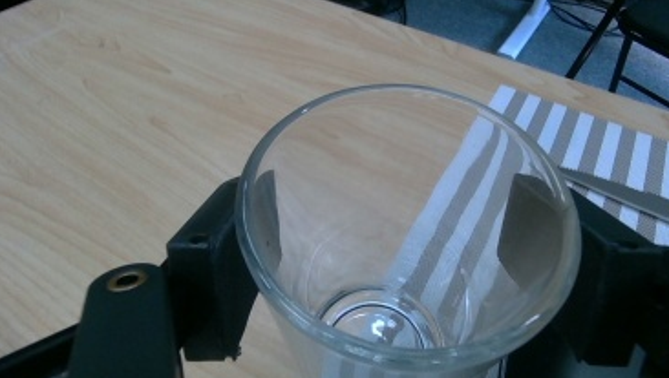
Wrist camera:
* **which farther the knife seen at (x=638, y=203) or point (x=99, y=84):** point (x=99, y=84)
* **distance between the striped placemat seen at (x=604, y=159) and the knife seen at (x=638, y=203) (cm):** 4.5
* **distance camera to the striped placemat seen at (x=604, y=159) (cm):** 29.7
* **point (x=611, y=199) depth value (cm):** 27.1
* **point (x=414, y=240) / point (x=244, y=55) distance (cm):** 30.7
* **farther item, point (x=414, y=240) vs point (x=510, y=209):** point (x=414, y=240)
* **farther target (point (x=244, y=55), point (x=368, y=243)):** point (x=244, y=55)
